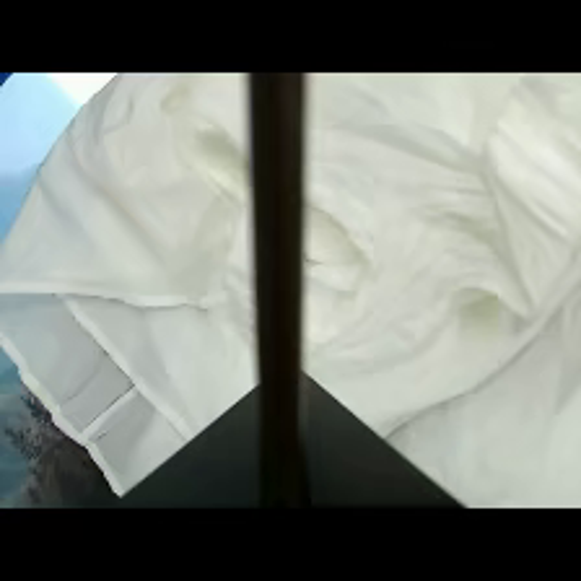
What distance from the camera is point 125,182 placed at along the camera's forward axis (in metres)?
0.410

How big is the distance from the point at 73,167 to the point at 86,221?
0.037 m

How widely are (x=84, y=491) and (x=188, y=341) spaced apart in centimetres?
12.7

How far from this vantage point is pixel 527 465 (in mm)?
456

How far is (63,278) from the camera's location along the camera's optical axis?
40.3cm

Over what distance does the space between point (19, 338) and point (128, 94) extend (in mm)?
178

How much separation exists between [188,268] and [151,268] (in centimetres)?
2.4

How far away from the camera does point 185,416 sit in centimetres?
41.7

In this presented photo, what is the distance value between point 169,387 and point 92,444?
0.222ft

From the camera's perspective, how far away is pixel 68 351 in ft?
1.372

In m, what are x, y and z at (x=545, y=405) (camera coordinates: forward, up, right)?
(0.454, -0.077, 0.200)

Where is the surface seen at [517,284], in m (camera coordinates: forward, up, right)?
(0.399, 0.011, 0.158)

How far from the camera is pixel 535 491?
0.458 meters

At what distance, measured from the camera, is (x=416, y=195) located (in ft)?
1.272

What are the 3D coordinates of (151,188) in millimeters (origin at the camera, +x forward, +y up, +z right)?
(414, 75, -79)

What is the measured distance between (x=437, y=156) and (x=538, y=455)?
23.4 cm

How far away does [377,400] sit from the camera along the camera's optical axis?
41.7 cm

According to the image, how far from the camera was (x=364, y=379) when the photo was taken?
41.3 cm
